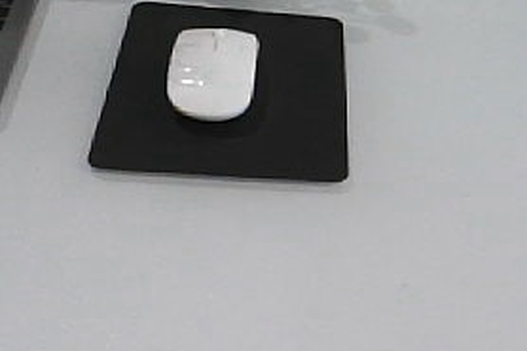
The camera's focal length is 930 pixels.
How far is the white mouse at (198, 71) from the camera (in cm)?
62.0
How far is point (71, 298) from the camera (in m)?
0.503
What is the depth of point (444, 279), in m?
0.549
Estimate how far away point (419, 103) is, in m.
0.681
